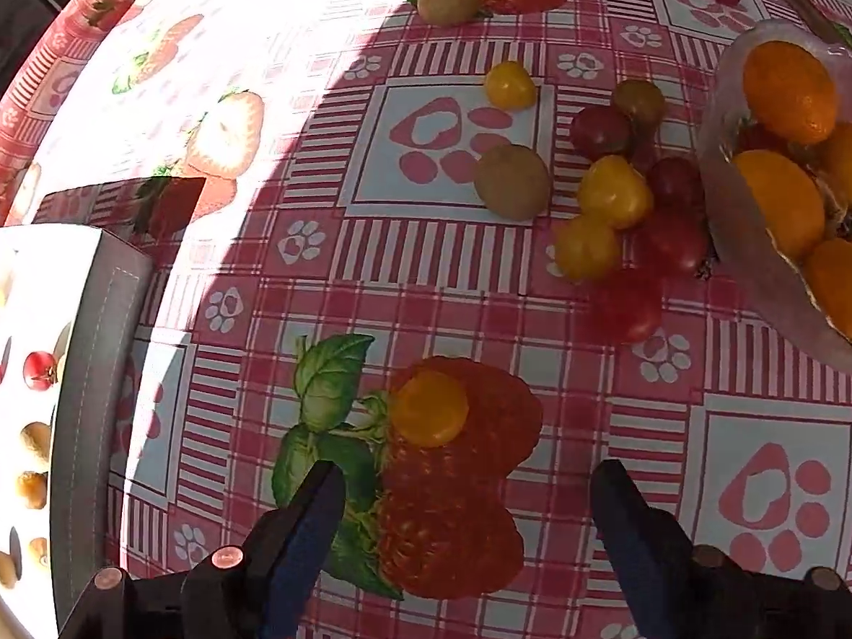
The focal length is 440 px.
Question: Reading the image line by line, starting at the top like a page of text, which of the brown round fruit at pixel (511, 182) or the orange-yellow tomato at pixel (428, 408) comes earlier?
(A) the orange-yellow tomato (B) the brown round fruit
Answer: (B)

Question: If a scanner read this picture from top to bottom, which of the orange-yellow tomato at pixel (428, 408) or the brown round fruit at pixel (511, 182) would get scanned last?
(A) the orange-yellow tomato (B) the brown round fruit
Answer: (A)

